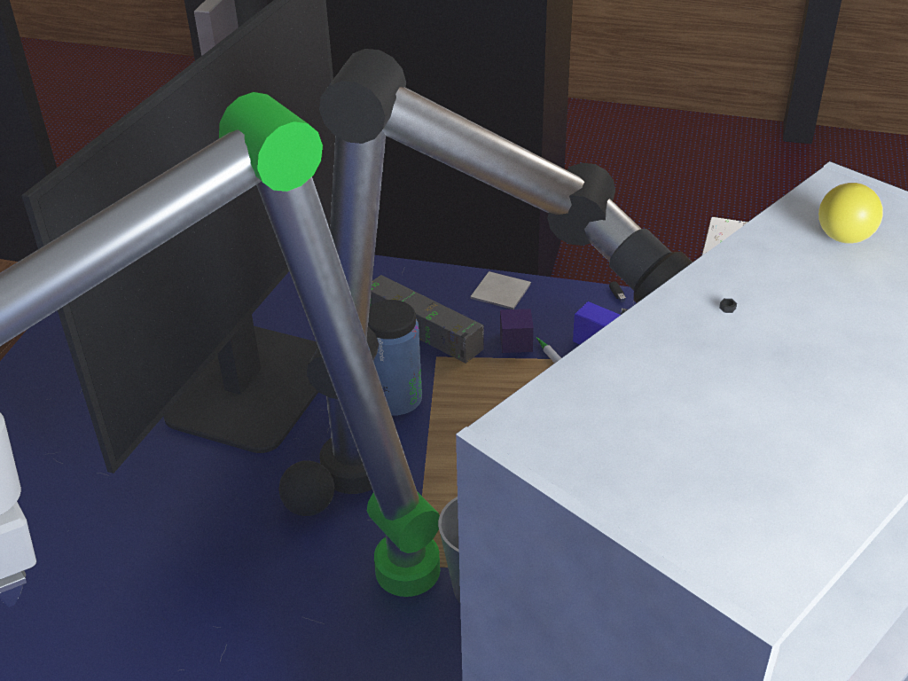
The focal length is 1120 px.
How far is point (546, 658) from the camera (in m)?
0.705
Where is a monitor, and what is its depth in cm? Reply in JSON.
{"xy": [203, 266], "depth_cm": 131.1}
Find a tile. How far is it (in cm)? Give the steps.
Position in the image: (501, 290)
Opposite edges: (479, 285), (522, 295)
Span in the image = √((522 − 479)² + (295 − 285)²) = 44 px
Real span ≈ 6.8 cm
Distance = focal length × real span ÷ span in the image = 1120 × 6.8 ÷ 44 = 173.1 cm
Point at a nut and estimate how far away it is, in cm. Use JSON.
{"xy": [728, 305], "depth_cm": 74.4}
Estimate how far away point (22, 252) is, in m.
2.941
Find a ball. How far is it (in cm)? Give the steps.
Position in the image: (306, 488)
Opposite edges: (287, 469), (326, 507)
Span in the image = √((326 − 287)² + (507 − 469)²) = 54 px
Real span ≈ 6.4 cm
Distance = focal length × real span ÷ span in the image = 1120 × 6.4 ÷ 54 = 132.7 cm
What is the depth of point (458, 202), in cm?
271.0
